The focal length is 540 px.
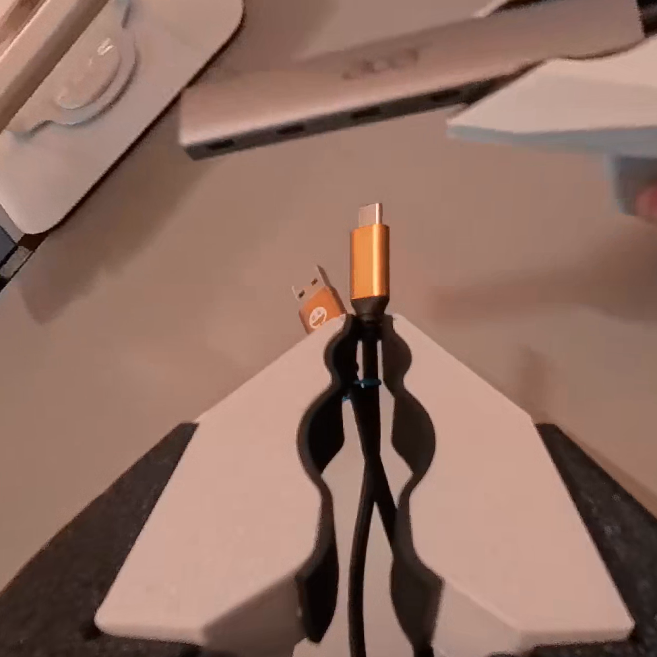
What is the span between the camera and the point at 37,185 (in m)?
0.421

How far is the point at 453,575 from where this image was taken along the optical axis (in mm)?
66

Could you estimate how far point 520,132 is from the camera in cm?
13.7

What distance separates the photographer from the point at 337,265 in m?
0.300

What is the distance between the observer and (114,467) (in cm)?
31.0

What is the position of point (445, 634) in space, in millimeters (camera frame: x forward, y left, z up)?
(66, -16, -40)

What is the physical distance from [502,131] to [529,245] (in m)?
0.134

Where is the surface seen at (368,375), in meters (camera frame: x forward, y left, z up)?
(0.143, -0.011, -0.014)

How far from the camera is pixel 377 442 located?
0.462ft

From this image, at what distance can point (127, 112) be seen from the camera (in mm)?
411

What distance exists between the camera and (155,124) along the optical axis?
401 millimetres

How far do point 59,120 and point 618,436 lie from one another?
16.91 inches

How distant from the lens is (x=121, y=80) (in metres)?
0.418

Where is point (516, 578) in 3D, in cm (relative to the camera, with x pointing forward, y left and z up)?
(6.6, -2.5, -3.3)
